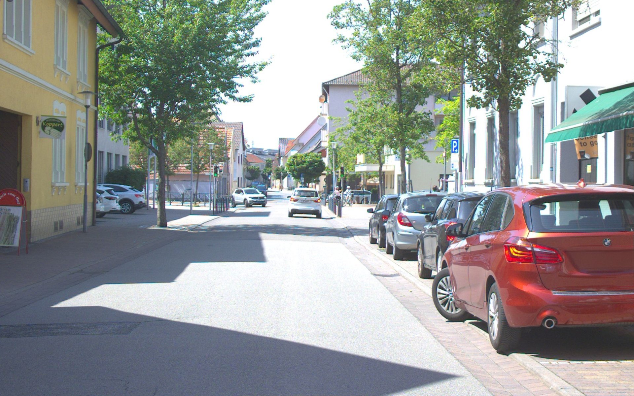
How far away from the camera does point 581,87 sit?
2020 centimetres

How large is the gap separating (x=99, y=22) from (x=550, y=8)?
2549 centimetres

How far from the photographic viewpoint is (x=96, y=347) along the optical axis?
31.6 ft

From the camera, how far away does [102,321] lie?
11668mm

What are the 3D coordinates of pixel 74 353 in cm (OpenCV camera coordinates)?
(-198, 130, 931)

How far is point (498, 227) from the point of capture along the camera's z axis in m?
11.1

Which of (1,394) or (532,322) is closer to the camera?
(1,394)

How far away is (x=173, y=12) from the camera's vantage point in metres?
42.4

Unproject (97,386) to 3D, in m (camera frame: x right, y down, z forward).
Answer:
(-1.48, 1.30, 7.69)

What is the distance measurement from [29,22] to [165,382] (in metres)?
21.3

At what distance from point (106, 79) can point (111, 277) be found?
2442 cm

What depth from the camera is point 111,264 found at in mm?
21101

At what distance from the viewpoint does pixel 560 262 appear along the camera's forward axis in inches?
392

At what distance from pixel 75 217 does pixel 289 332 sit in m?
25.1

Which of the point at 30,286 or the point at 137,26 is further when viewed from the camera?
the point at 137,26

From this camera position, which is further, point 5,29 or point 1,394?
point 5,29

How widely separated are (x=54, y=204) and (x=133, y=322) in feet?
67.8

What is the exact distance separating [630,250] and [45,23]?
2198 cm

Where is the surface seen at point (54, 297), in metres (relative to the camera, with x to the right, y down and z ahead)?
(-3.31, 1.30, 14.38)

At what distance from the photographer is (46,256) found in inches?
855

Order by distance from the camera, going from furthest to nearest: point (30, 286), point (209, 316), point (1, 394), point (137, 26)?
point (137, 26) → point (30, 286) → point (209, 316) → point (1, 394)

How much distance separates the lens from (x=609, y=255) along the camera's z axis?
996 cm

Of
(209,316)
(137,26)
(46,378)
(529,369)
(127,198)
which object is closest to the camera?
(46,378)
